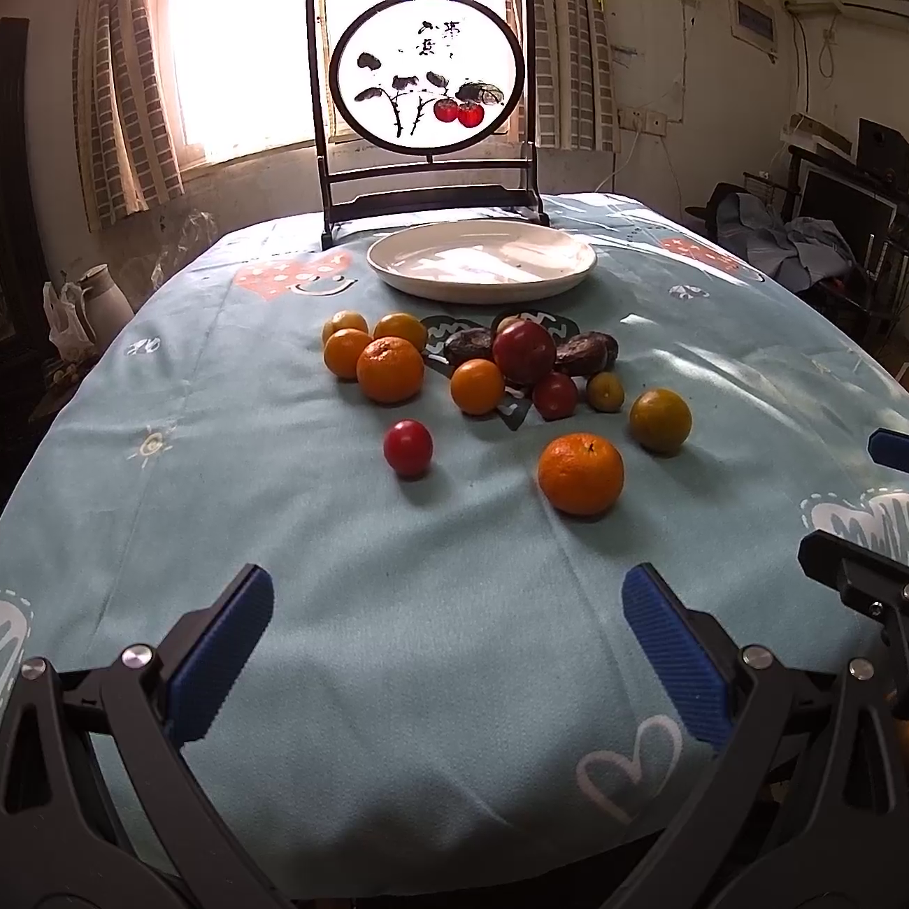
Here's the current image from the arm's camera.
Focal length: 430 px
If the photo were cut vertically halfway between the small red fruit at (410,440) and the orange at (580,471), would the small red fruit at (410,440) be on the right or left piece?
left
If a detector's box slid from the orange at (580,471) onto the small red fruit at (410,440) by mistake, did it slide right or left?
left
